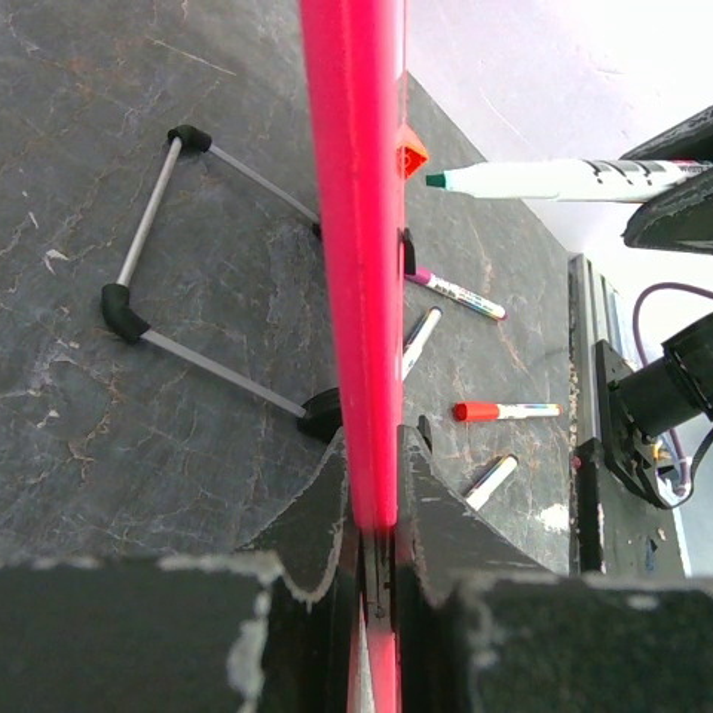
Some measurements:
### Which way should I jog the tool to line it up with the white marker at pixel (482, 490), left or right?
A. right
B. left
A

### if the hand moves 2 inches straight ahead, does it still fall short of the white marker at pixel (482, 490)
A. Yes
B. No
A

